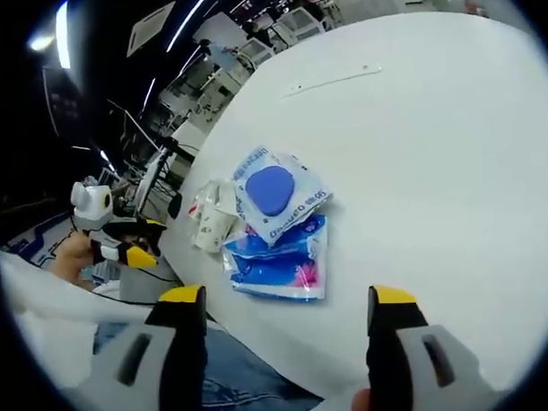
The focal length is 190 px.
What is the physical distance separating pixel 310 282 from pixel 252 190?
0.599 feet

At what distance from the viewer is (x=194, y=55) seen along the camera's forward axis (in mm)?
3569

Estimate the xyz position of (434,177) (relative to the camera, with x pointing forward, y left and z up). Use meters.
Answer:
(0.159, -0.186, 0.033)

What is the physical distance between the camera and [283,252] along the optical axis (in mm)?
206

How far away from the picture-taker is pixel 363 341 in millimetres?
141

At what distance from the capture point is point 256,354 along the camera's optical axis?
0.21 metres

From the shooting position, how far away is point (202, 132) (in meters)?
2.01

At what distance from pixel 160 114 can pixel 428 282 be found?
6039 mm

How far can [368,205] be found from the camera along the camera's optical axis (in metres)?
0.21

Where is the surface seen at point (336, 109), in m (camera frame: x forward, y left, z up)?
(0.316, -0.119, 0.184)

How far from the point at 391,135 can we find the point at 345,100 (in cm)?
14.4

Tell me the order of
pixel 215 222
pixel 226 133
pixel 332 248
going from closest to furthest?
pixel 332 248
pixel 215 222
pixel 226 133

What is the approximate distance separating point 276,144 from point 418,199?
0.30m

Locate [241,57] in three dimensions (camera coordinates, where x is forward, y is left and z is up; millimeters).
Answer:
(2661, 634, 2713)

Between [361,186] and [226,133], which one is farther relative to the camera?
[226,133]

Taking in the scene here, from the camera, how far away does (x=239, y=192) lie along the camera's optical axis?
33.9 centimetres

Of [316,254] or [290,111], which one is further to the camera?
[290,111]

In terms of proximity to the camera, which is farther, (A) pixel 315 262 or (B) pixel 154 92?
(B) pixel 154 92

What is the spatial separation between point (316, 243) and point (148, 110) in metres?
6.04

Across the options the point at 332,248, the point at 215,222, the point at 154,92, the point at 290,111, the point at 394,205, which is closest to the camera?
the point at 394,205

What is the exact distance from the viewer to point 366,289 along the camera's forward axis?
0.550 ft

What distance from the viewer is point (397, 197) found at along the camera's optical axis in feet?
0.61

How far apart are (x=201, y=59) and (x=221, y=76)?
4.373 ft
